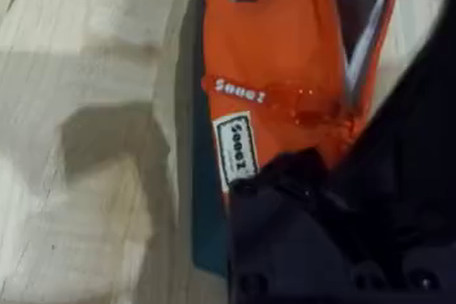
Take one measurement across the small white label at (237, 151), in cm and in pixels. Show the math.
Real span ~ 1.8 cm
Endpoints: (218, 154), (254, 149)
Apparent span = sqrt((254 - 218)**2 + (154 - 149)**2) = 36 px
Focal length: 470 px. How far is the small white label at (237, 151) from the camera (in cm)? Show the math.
Depth = focal length * real span / apparent span = 470 * 1.8 / 36 = 23.5 cm
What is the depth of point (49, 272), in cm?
21.6
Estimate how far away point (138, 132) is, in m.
0.26
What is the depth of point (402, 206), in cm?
11.3
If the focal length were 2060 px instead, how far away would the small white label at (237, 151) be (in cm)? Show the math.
Depth = focal length * real span / apparent span = 2060 * 1.8 / 36 = 103.0 cm
